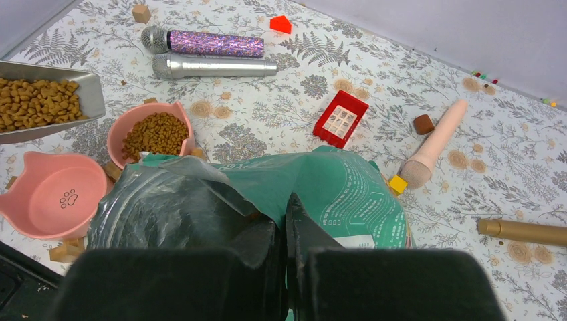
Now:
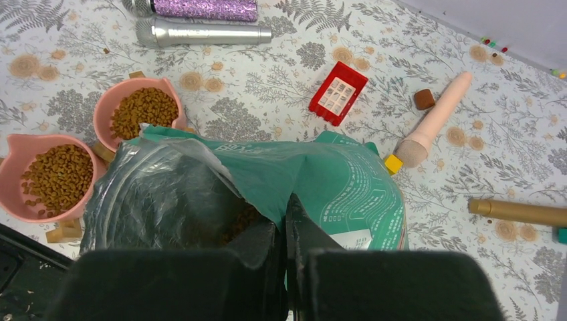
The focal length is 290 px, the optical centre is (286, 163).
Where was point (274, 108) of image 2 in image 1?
[280, 133]
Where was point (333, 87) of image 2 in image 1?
[335, 114]
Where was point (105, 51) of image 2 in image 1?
[123, 82]
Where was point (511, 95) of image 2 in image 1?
[507, 121]
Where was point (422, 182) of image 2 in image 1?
[428, 203]
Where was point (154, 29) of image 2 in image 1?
[169, 61]
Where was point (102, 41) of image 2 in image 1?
[120, 74]
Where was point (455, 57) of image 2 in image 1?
[449, 87]
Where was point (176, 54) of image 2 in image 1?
[188, 85]
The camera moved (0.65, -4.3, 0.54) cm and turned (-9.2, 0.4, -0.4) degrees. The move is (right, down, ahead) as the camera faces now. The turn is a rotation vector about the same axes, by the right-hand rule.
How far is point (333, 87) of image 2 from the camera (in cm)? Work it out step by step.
Same point in image 1: (335, 114)
Lens distortion: small
Corrected for the turn = (335, 114) rotated by (9.2, -0.4, 0.4) degrees = (335, 65)
Parallax in y = 65 - 87 = -22 px
Pixels from centre = 65 - 163 = -98 px
Depth = (focal length × move down - pixels from centre × move ahead) / parallax = (290 × (-4.3) - (-98) × 0.54) / (-22) = (-1247 - (-52.92)) / (-22) = -1194.08 / (-22) = 54.3 cm
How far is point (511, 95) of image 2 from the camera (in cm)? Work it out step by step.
Same point in image 1: (507, 121)
Lens distortion: small
Corrected for the turn = (507, 121) rotated by (9.2, -0.4, 0.4) degrees = (512, 74)
Parallax in y = 74 - 95 = -21 px
Pixels from centre = 74 - 163 = -89 px
Depth = (focal length × move down - pixels from centre × move ahead) / parallax = (290 × (-4.3) - (-89) × 0.54) / (-21) = (-1247 - (-48.06)) / (-21) = -1198.94 / (-21) = 57.1 cm
